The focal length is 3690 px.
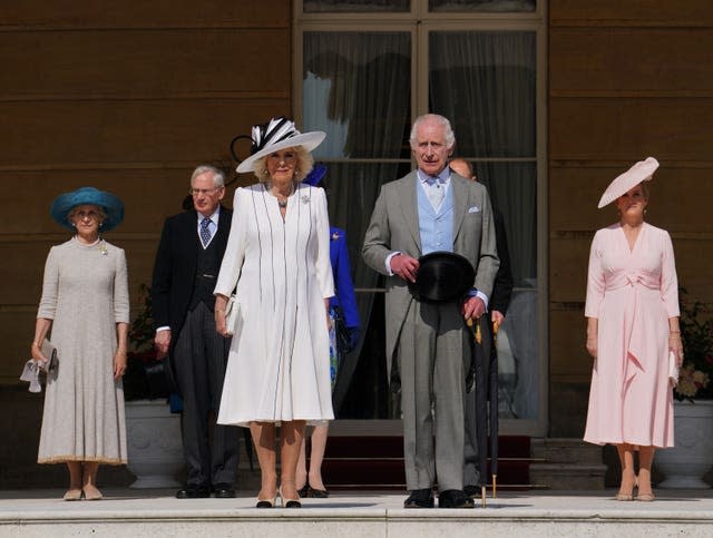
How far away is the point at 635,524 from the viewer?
15393 mm

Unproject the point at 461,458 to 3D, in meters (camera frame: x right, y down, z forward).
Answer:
(0.45, 0.82, 15.89)

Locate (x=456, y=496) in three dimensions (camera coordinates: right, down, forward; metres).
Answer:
(0.43, 0.98, 15.88)

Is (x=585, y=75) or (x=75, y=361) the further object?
(x=585, y=75)

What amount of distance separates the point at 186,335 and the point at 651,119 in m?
5.35

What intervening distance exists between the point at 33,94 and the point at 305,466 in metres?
4.39

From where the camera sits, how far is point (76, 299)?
19170 mm

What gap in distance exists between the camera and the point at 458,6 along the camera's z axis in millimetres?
24632

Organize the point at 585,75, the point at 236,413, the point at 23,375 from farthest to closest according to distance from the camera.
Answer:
the point at 585,75, the point at 23,375, the point at 236,413

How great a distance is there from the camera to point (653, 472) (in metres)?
22.9

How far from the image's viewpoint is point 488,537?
49.8ft

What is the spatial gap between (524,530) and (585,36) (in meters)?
9.12

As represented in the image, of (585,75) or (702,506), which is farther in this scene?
(585,75)

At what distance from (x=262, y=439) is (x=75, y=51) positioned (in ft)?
28.2

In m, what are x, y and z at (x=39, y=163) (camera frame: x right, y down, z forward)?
(-2.08, -0.70, 24.25)

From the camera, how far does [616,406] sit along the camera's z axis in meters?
18.5

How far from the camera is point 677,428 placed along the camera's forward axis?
2206cm

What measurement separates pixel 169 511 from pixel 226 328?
97cm

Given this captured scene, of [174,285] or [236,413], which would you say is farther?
[174,285]

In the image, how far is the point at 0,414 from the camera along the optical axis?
939 inches

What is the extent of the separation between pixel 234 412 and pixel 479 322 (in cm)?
116

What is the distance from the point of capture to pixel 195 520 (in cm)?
1546

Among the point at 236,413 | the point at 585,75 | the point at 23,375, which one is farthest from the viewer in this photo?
the point at 585,75
